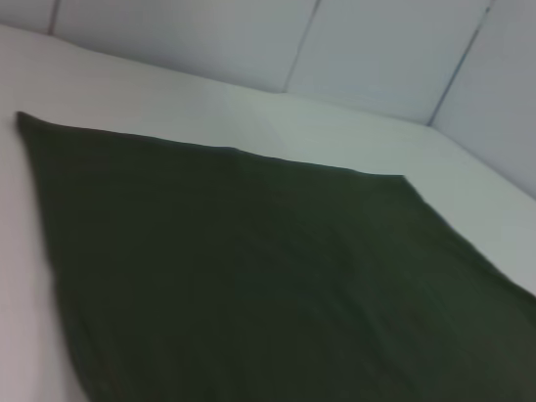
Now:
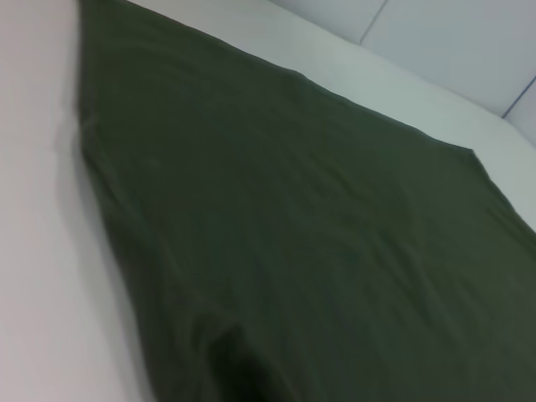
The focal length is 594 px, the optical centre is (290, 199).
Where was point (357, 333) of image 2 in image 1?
[326, 398]
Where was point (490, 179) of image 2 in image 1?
[424, 200]
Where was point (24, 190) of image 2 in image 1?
[23, 356]
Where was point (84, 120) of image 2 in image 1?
[56, 269]
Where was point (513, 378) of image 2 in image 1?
[465, 397]
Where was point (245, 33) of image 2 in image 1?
[177, 119]
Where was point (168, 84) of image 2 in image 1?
[119, 203]
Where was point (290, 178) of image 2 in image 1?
[244, 263]
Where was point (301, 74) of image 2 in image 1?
[234, 148]
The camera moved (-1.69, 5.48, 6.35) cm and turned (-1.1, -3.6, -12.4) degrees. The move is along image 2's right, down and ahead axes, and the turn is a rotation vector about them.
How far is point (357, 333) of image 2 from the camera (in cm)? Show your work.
Match in image 1: (326, 398)
Lens distortion: small
Without the rotation = (326, 398) rotated by (1.1, 3.6, 12.4) degrees = (321, 393)
Shift in y = 393 - 333 = 60 px
Pixels from centre = 393 - 199 = 194 px
Depth = (focal length * move down - pixels from centre * move ahead) / shift = (594 * 5.48 - 194 * 6.35) / 60 = (3255.12 - 1231.9) / 60 = 2023.22 / 60 = 33.7 cm
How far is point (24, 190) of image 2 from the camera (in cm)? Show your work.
Match in image 1: (23, 356)
Lens distortion: small
Without the rotation = (23, 356) rotated by (1.1, 3.6, 12.4) degrees = (42, 285)
Shift in y = 285 - 190 = 95 px
Pixels from centre = 285 - 199 = 86 px
Depth = (focal length * move down - pixels from centre * move ahead) / shift = (594 * 5.48 - 86 * 6.35) / 95 = (3255.12 - 546.1) / 95 = 2709.02 / 95 = 28.5 cm
